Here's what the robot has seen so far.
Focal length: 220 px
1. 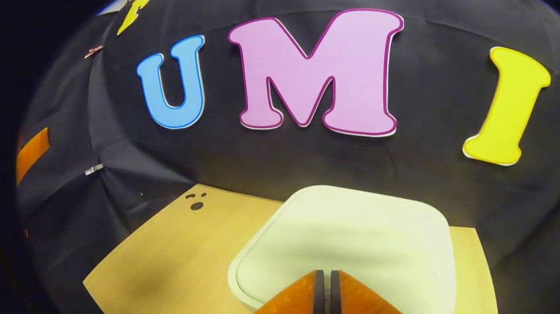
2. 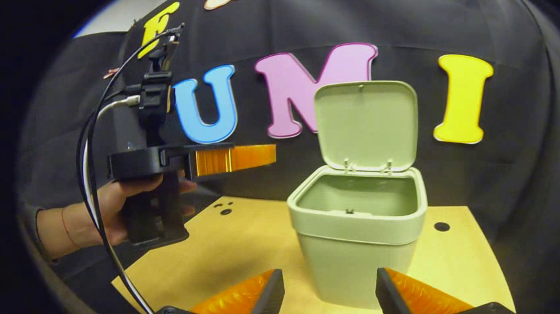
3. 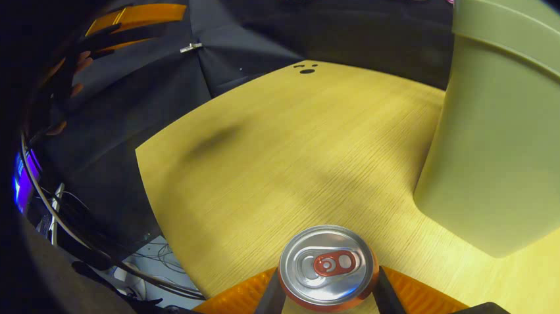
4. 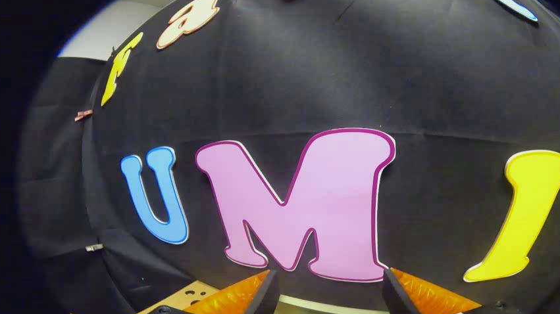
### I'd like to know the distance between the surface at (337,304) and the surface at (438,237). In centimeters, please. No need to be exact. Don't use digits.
twenty-eight centimetres

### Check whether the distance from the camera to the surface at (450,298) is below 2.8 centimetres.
no

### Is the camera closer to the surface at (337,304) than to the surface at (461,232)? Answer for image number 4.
no

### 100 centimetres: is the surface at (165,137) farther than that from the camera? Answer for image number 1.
no

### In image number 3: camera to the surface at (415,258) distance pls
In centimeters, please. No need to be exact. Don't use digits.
seventeen centimetres

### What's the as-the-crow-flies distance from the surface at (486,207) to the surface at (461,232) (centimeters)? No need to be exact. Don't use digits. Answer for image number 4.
six centimetres

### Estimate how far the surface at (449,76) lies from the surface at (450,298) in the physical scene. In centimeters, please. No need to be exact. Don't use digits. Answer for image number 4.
twenty-seven centimetres

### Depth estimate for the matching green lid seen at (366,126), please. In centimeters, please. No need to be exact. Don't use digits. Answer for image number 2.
thirty-seven centimetres

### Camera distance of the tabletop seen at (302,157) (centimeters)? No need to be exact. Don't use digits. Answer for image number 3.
thirty-four centimetres

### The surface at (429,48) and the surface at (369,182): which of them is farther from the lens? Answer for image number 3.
the surface at (429,48)

